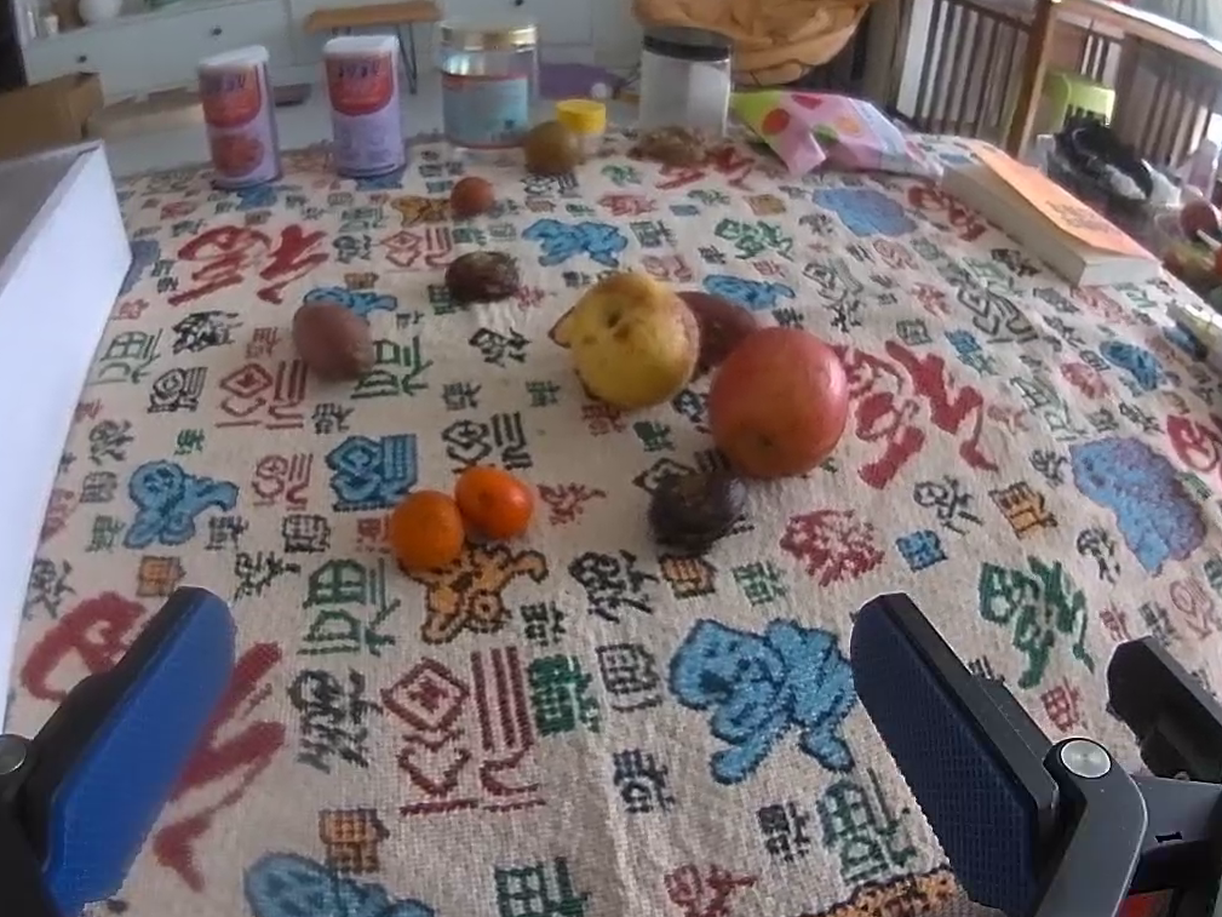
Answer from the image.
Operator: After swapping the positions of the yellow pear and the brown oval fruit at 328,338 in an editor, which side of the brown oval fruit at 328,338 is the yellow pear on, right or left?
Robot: left
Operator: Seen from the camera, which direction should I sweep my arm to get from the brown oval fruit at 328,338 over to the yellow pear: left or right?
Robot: right
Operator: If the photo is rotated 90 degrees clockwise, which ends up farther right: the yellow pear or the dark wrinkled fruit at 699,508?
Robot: the yellow pear
